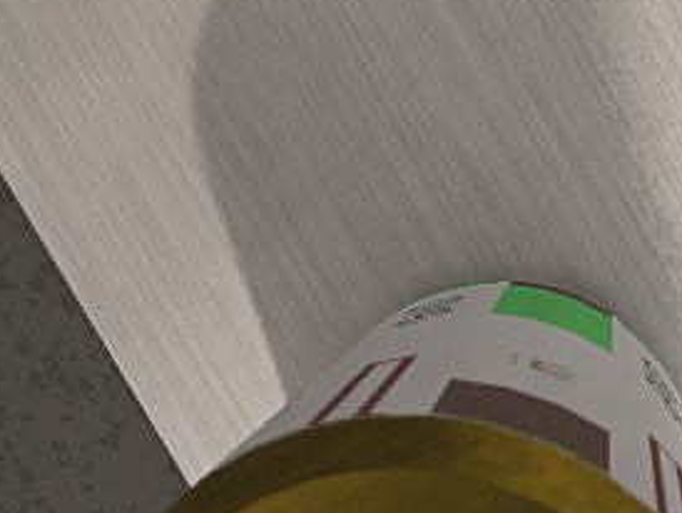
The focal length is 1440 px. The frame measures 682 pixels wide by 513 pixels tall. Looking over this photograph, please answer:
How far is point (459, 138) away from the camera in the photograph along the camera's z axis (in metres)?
0.245

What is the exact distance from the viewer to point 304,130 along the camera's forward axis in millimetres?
250

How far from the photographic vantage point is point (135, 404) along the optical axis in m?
0.262

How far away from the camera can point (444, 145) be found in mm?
245

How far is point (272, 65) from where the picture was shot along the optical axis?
25.0 centimetres

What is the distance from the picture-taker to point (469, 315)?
0.198m

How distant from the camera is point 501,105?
243 millimetres
